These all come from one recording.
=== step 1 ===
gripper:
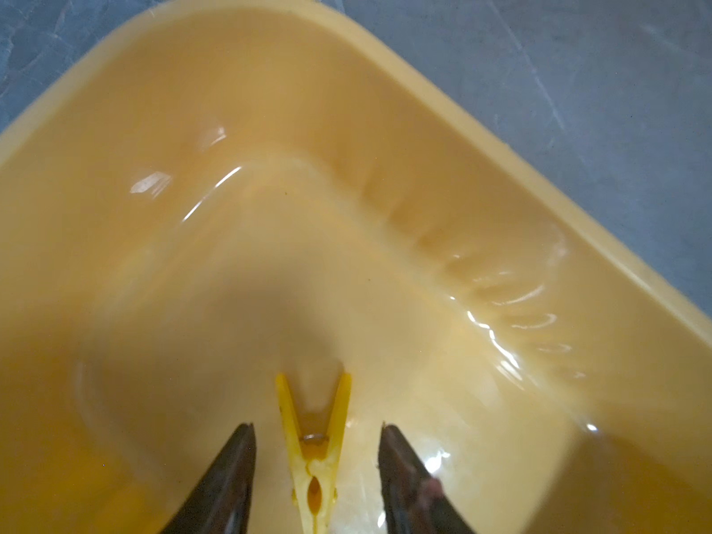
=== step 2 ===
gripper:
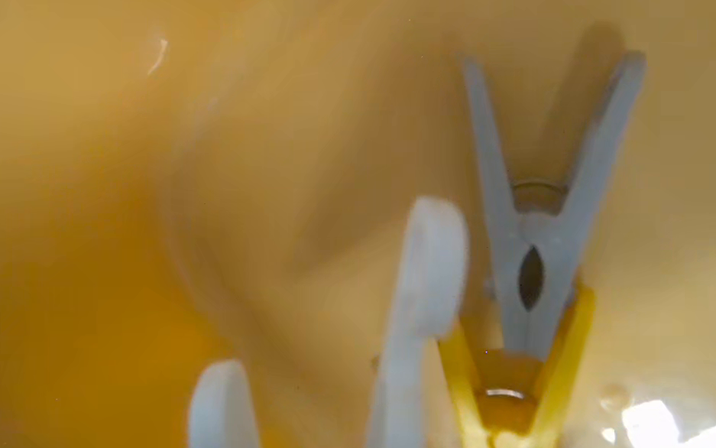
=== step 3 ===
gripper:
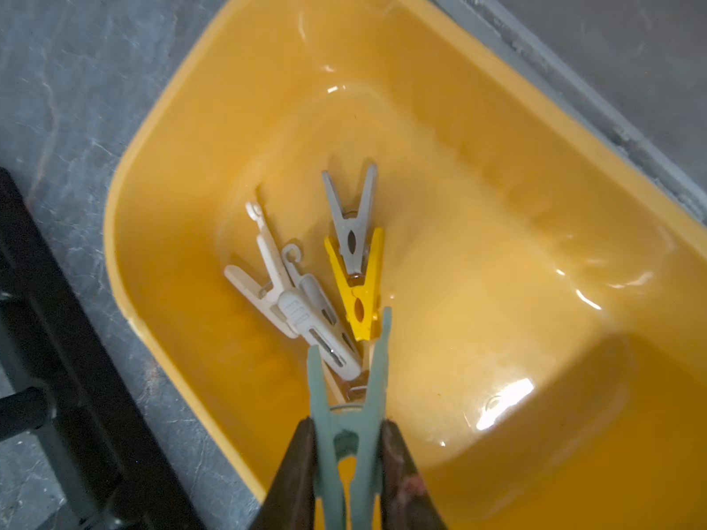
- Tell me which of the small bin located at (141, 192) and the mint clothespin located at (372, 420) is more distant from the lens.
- The small bin
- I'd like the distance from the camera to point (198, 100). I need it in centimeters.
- 13.3 centimetres
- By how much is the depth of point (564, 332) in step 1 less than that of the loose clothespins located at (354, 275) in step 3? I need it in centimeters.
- 4.3 centimetres
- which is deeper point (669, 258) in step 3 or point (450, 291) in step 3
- Point (450, 291) in step 3
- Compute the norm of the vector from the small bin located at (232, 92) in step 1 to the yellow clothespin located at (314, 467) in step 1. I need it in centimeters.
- 12.6 centimetres
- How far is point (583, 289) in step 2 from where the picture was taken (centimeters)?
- 10.8 centimetres
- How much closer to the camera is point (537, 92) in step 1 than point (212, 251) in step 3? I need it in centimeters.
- 2.5 centimetres
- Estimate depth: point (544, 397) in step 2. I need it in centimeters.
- 10.6 centimetres
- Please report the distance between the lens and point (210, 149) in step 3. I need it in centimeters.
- 15.2 centimetres
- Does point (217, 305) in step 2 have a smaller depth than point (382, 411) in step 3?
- No
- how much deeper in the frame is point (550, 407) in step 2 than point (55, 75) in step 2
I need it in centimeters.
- 2.0 centimetres
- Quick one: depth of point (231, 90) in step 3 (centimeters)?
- 13.9 centimetres
